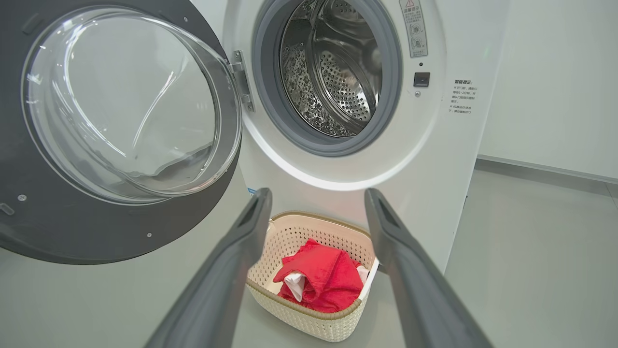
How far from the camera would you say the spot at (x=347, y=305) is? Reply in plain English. The spot at (x=347, y=305) appears at a camera distance of 47.8 cm.
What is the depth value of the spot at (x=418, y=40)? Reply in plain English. Along the camera's viewing axis, the spot at (x=418, y=40) is 32.6 cm out.
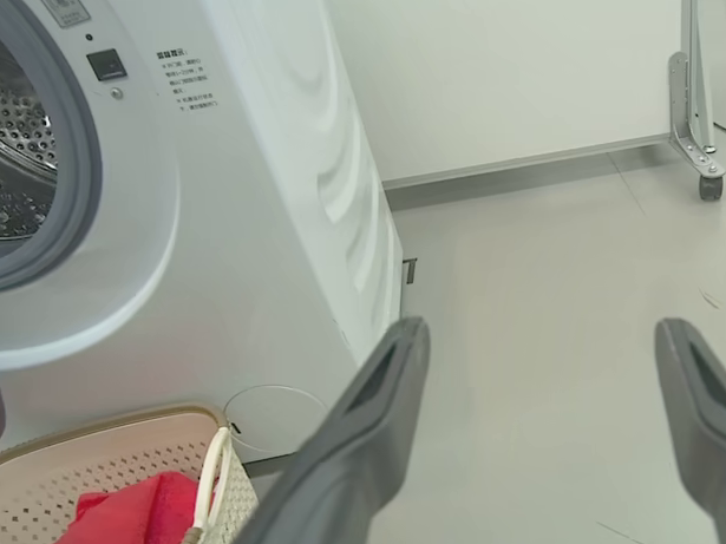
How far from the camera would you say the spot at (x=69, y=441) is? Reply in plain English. The spot at (x=69, y=441) appears at a camera distance of 64.6 cm.
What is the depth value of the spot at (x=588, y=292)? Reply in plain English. Along the camera's viewing axis, the spot at (x=588, y=292) is 81.7 cm out.
